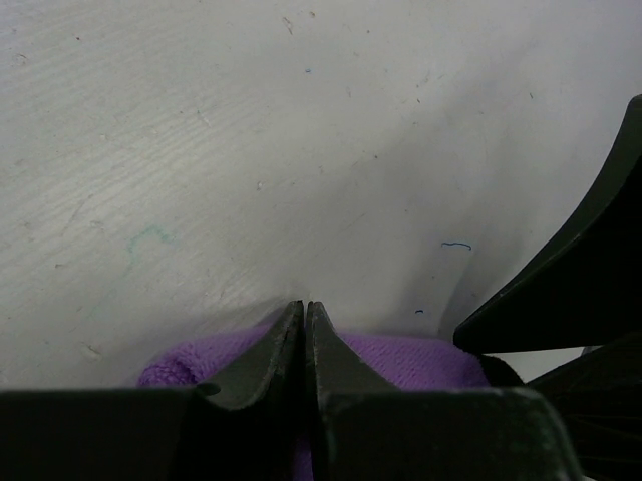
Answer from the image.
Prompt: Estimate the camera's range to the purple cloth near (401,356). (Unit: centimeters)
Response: 16.5cm.

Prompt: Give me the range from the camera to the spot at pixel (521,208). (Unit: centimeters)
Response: 24.4cm.

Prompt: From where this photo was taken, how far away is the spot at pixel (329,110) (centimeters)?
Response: 17.1cm.

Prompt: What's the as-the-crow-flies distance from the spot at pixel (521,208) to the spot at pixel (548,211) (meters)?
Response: 0.033m.

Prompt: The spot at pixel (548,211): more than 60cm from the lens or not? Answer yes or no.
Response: No.

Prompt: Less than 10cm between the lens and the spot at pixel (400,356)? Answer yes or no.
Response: No.

